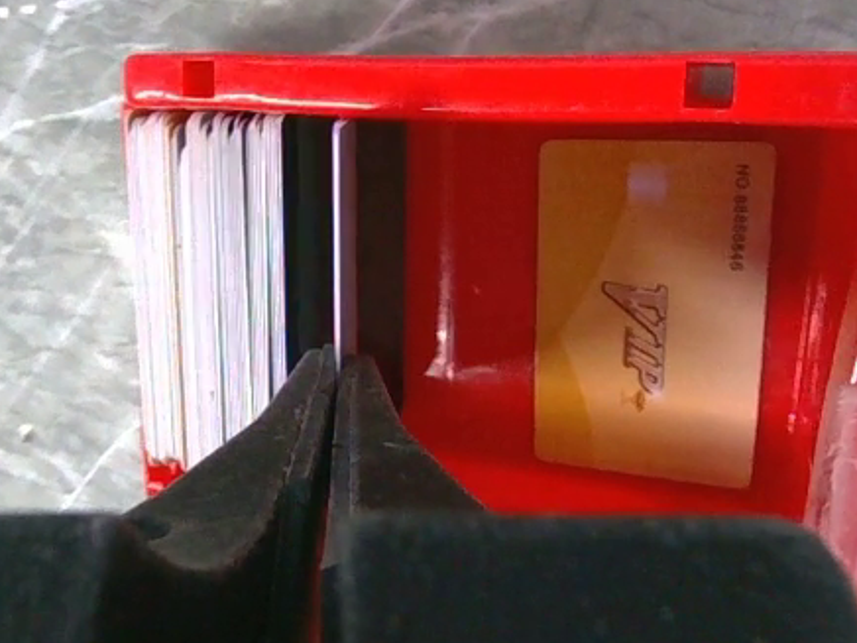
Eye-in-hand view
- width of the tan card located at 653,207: 5.0 cm
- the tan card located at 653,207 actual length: 7.8 cm
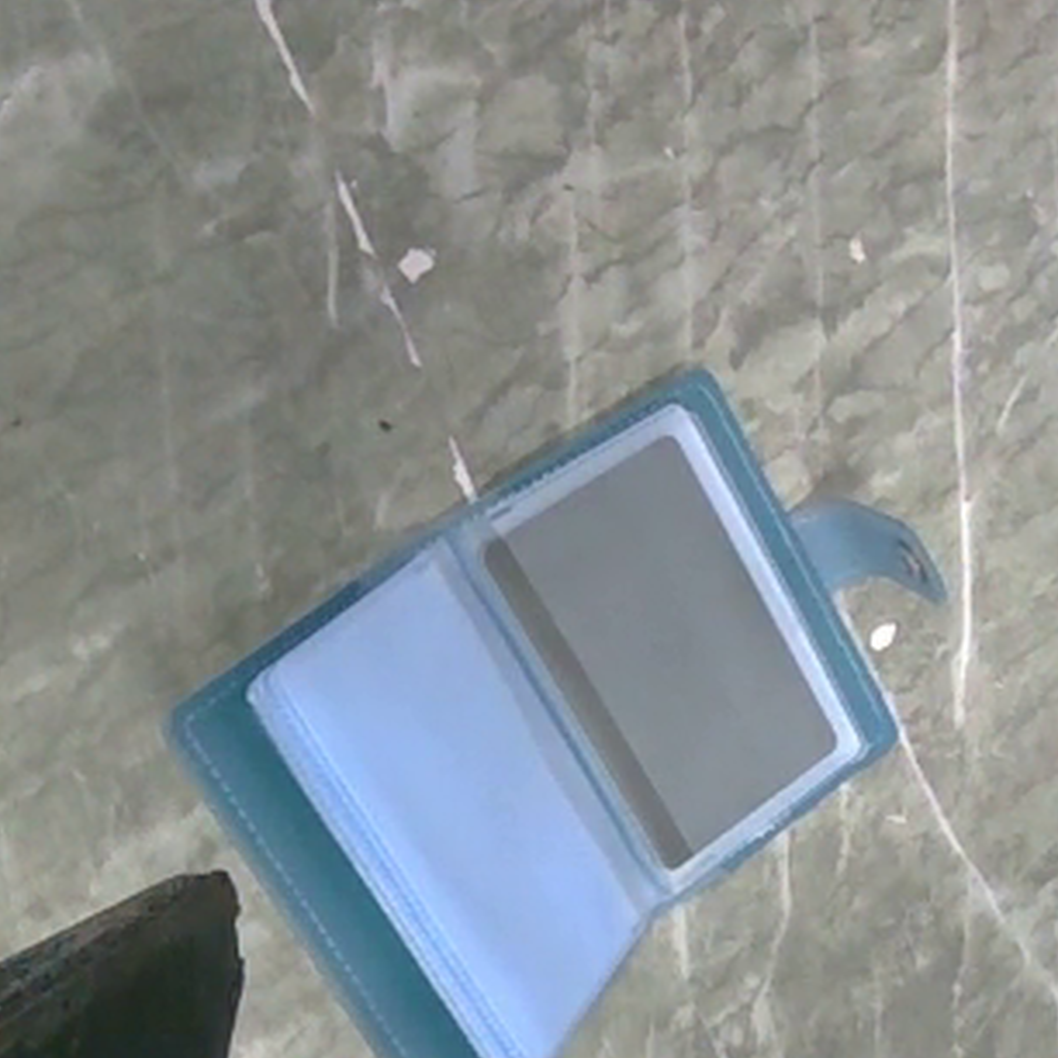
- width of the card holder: 10.2 cm
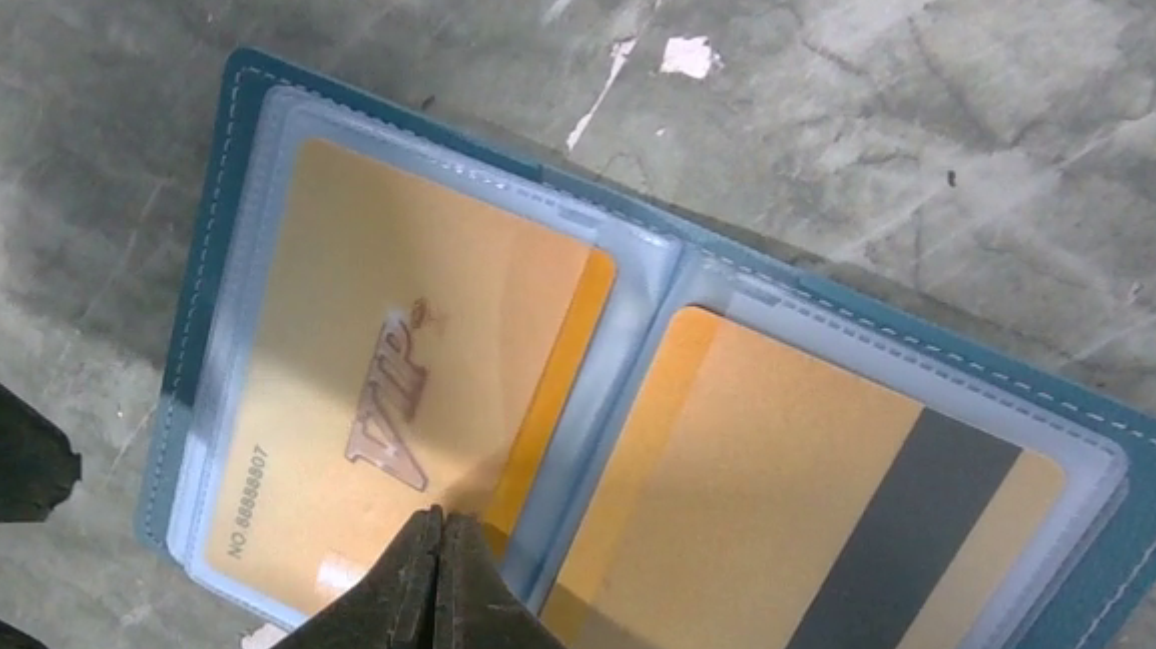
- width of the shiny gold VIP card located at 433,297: 5.3 cm
